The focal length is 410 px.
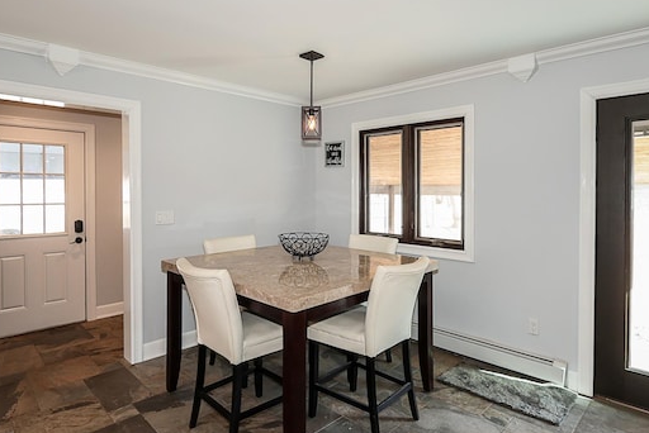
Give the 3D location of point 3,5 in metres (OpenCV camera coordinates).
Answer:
(-1.70, -1.11, 2.16)

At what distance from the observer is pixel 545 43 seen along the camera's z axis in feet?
8.90

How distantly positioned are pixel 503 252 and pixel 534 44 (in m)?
1.46

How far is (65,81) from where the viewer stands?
2829 millimetres

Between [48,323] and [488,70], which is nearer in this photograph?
[488,70]

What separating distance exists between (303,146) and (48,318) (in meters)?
3.09

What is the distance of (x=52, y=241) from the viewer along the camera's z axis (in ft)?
13.2

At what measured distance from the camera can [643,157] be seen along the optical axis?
101 inches

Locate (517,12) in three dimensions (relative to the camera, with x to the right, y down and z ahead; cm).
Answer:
(104, -111, 226)

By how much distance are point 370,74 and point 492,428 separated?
2659 millimetres

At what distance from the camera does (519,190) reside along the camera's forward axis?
10.0 feet

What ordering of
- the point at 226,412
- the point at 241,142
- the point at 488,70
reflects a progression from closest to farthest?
the point at 226,412, the point at 488,70, the point at 241,142

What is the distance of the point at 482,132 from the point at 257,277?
2130mm

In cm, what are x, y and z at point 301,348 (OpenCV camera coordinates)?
(-11, 60, 185)

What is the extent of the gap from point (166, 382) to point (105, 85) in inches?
86.4

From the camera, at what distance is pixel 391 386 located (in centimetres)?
284

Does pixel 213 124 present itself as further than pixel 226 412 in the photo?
Yes

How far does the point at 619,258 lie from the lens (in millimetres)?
2639

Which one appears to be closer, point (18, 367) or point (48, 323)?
point (18, 367)

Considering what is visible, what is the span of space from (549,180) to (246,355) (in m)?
2.33

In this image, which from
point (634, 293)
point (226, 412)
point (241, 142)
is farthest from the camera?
point (241, 142)

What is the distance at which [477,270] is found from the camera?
3309 mm

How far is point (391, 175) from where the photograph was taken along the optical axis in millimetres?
3974
